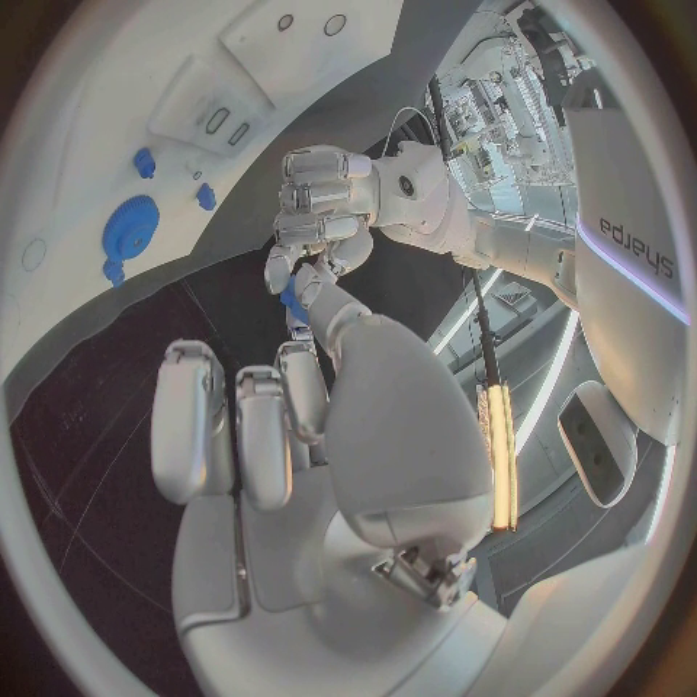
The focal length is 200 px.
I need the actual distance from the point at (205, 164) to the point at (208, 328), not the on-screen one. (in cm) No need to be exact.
76 cm.
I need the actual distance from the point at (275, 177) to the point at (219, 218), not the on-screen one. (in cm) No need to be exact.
12 cm.
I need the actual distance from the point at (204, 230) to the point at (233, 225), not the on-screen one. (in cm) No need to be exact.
9 cm.
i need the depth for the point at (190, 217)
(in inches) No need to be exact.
7 in.
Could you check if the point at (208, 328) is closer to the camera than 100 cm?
Yep.
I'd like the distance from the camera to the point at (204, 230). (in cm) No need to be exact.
24 cm.
